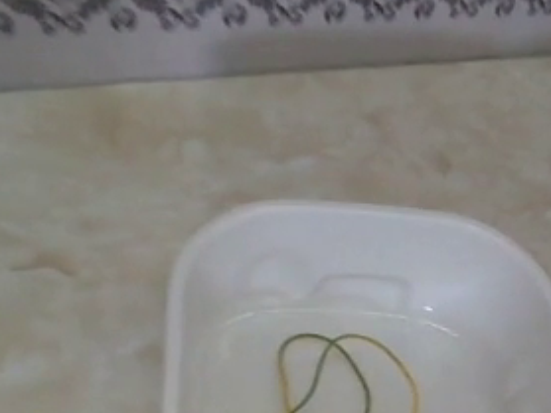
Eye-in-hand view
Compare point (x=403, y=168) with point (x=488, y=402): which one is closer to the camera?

point (x=488, y=402)

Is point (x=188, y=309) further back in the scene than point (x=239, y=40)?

no

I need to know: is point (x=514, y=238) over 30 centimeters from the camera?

yes

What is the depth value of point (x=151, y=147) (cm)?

42.4

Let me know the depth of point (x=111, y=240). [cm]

38.3

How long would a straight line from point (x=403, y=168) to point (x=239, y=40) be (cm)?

11.8

